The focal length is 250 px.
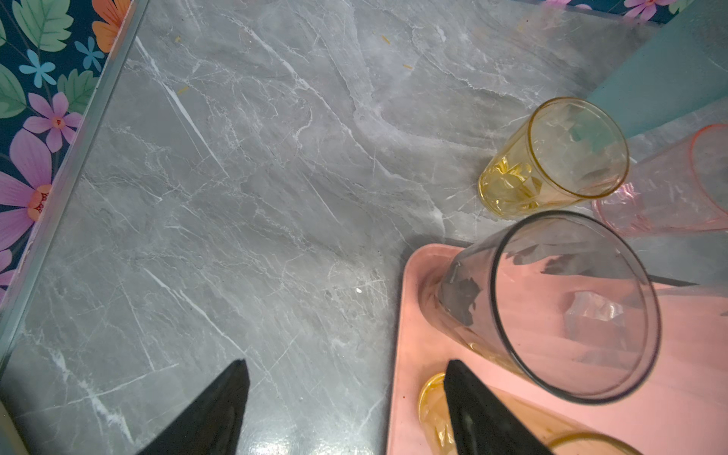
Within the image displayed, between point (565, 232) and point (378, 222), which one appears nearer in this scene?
point (565, 232)

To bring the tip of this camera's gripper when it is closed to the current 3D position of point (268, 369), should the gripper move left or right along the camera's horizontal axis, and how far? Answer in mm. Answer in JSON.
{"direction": "left", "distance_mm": 74}

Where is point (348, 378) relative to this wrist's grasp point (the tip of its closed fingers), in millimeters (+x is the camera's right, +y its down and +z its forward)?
(0, 79, 143)

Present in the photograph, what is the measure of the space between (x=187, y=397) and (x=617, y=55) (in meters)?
0.634

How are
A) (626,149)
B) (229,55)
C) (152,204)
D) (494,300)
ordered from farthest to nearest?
(229,55) > (152,204) > (626,149) > (494,300)

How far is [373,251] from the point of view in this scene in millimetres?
265

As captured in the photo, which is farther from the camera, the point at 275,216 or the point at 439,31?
the point at 439,31

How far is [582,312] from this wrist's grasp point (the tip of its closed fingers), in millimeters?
147

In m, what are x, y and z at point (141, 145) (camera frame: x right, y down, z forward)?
(-0.224, -0.086, 0.275)

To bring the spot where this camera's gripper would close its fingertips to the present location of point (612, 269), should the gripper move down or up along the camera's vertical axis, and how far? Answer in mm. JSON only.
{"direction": "up", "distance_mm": 32}

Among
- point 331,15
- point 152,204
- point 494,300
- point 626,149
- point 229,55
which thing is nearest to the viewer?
point 494,300

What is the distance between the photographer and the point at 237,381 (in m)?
0.085

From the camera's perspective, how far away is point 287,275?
0.255m

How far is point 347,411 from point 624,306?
211mm

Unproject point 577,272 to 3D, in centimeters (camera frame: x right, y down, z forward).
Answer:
(13.2, 2.3, 14.7)

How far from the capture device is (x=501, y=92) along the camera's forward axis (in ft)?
1.053

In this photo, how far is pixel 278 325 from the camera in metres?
0.244

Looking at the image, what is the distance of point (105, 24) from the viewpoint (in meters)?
0.344

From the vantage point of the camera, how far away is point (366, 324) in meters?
0.249

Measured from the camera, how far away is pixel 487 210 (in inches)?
11.19

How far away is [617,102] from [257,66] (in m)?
0.405

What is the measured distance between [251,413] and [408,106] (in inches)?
13.44

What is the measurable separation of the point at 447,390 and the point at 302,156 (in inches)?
9.77

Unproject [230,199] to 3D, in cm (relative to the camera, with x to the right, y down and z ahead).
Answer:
(-12.5, -3.0, 26.8)

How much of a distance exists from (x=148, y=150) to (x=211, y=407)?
0.298 metres

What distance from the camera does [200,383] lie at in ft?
0.751

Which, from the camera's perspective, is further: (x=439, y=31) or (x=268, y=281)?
(x=439, y=31)
